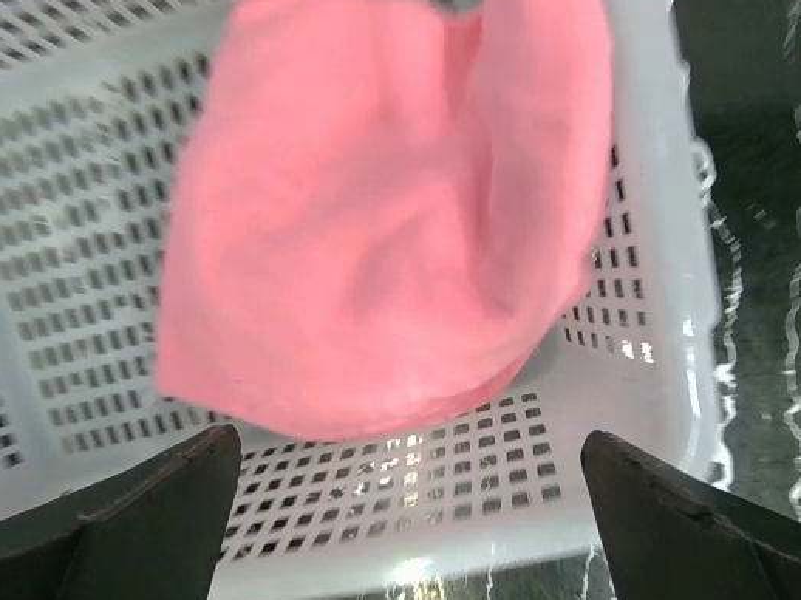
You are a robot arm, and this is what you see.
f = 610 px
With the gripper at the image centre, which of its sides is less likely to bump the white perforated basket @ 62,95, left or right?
right

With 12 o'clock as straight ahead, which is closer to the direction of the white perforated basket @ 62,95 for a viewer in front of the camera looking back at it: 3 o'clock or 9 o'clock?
3 o'clock

